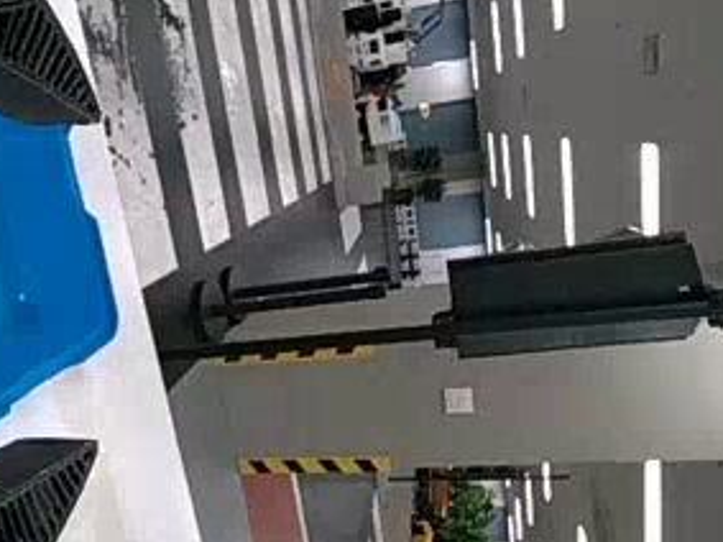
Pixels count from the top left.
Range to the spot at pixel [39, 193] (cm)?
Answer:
47.8 cm
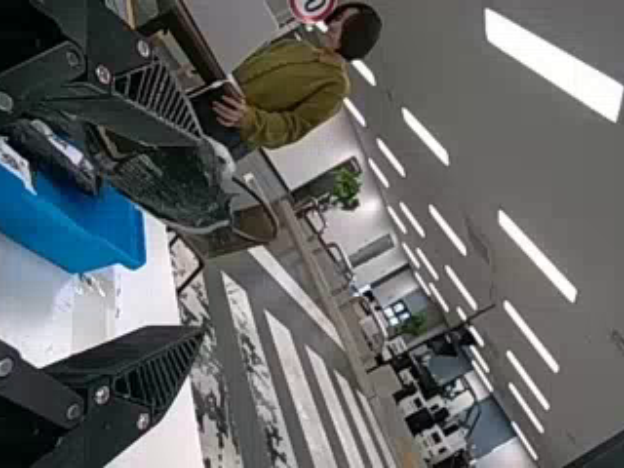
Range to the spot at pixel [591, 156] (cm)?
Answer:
283.6 cm
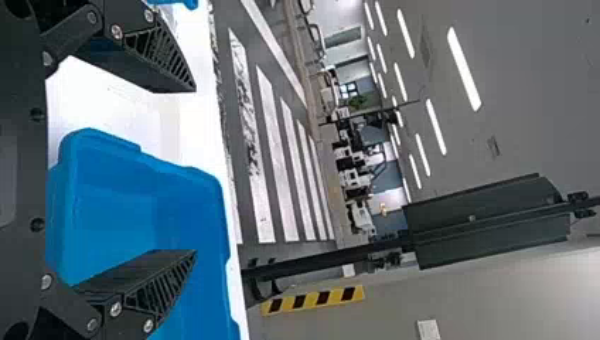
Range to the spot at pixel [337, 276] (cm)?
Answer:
562.3 cm
